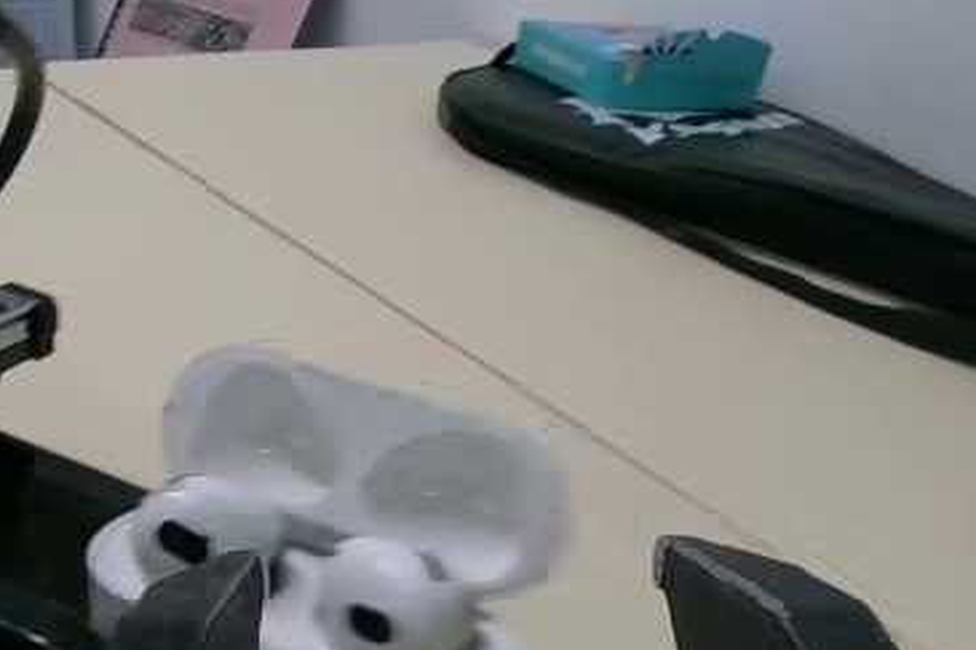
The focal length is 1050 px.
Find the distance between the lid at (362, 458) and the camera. Depth: 11.0 centimetres.
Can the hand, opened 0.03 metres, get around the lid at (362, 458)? Yes
